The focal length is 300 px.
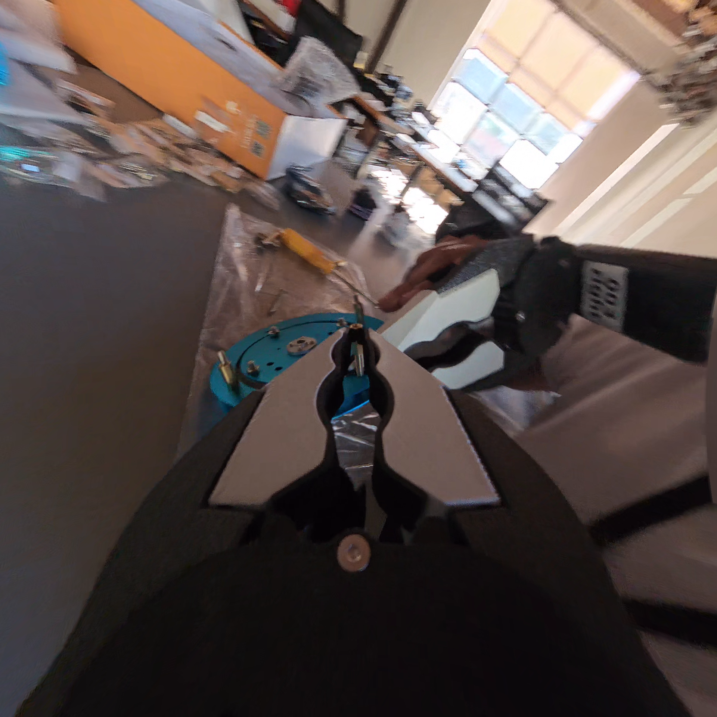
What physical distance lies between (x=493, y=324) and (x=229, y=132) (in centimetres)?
42.6

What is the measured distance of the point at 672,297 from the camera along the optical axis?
0.14 meters

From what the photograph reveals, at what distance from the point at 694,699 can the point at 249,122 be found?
62.1cm

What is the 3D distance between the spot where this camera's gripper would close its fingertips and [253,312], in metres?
0.14

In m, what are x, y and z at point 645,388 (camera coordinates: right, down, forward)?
(0.249, 0.026, 0.261)

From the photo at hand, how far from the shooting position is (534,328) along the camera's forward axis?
0.640 ft

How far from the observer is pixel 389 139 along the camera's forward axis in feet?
11.52

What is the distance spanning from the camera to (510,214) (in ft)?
6.46

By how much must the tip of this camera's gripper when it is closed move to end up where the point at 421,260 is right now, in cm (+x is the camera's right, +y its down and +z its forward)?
(4.9, -6.2, 8.0)

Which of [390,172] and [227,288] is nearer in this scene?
[227,288]

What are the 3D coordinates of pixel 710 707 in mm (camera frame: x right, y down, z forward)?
(180, 179, 154)

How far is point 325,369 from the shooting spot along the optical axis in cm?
10.4

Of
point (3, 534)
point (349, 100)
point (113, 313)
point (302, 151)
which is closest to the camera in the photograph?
point (3, 534)

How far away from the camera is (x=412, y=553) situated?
5.2cm

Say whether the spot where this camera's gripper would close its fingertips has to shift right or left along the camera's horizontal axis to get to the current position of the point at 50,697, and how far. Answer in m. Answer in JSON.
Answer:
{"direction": "left", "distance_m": 0.041}

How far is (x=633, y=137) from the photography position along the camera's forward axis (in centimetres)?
418.1

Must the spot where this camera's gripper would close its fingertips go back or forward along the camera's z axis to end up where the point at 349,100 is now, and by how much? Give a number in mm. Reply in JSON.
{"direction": "forward", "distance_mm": 2001}

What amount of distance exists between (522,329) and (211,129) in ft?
1.50

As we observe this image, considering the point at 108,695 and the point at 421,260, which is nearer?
the point at 108,695

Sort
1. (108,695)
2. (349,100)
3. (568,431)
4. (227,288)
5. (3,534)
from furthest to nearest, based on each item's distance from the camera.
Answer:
1. (349,100)
2. (568,431)
3. (227,288)
4. (3,534)
5. (108,695)

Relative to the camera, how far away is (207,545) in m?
0.06

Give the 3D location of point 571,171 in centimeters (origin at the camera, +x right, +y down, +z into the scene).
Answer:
(322.7, -283.1, 456.5)

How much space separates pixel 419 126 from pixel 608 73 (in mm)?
3047

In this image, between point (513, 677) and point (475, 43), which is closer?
point (513, 677)

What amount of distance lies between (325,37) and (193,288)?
2.33 metres

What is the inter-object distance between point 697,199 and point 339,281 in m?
4.49

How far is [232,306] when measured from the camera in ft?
0.82
